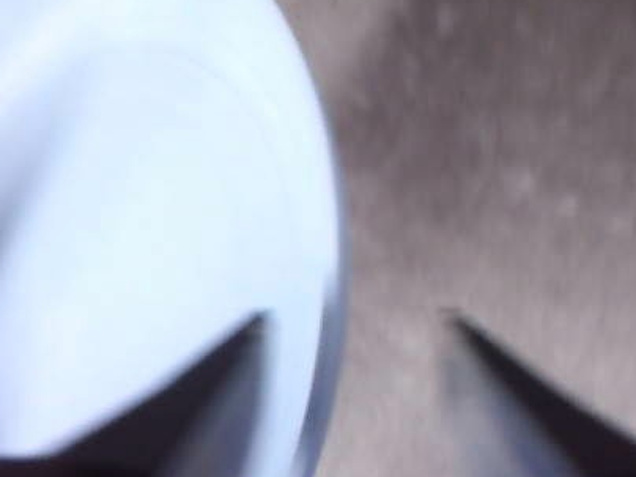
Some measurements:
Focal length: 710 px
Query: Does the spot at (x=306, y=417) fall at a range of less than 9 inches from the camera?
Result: yes
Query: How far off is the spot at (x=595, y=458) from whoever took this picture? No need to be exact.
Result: 8 centimeters
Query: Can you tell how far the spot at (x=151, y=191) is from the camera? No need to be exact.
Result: 19 centimeters
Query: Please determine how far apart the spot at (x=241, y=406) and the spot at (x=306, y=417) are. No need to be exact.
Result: 4 centimeters
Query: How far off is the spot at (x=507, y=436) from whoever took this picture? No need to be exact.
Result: 9 centimeters
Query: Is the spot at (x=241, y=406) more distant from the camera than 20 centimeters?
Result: no
